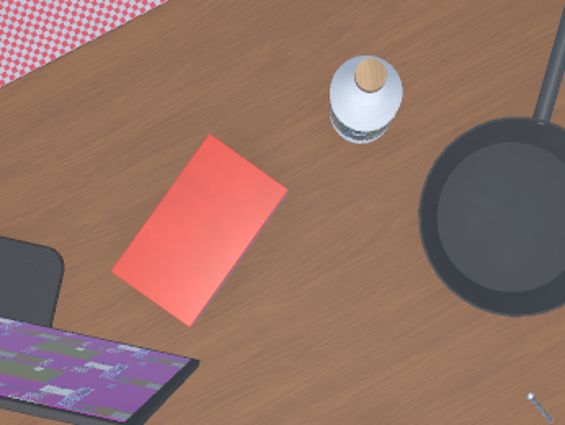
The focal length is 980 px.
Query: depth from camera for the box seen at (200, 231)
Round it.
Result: About 117 centimeters from the camera.
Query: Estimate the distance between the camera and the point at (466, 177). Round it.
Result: Around 120 centimeters.
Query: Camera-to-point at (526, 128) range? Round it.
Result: It's roughly 117 centimeters from the lens.
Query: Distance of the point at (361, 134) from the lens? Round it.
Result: About 110 centimeters from the camera.
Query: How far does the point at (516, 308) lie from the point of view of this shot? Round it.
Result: Estimated at 117 centimeters.
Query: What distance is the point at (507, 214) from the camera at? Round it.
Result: That's 120 centimeters.
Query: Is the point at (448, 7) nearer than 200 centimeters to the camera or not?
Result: yes
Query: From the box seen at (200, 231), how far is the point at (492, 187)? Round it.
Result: The distance is about 36 centimeters.
